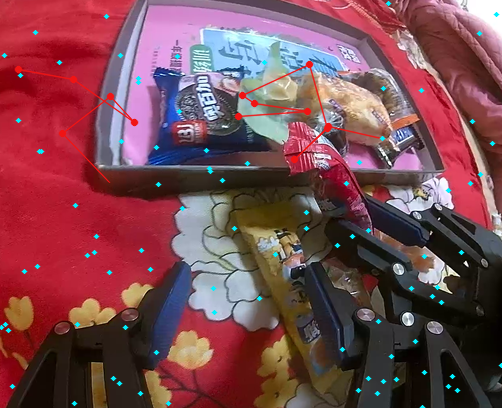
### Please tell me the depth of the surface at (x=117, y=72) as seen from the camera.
124 mm

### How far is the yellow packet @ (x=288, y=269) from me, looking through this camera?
127 mm

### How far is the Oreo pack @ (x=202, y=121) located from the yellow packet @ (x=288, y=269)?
93 mm

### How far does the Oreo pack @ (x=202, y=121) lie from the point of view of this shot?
130 mm

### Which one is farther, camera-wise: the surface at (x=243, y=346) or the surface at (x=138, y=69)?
The surface at (x=138, y=69)

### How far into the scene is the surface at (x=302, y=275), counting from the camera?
126 mm

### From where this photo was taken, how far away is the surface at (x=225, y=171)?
121 mm

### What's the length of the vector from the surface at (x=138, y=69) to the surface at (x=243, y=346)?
202 mm

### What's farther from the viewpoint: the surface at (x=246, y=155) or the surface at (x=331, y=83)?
The surface at (x=331, y=83)

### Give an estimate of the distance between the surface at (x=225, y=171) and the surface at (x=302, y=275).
68 mm

